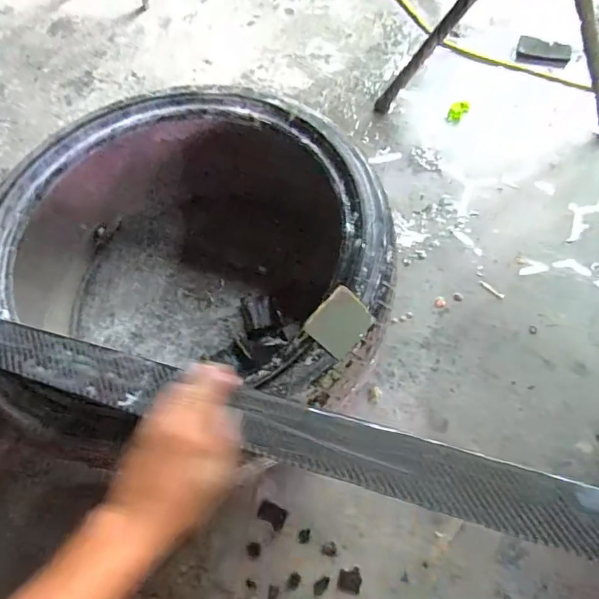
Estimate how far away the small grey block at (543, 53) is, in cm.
109.1
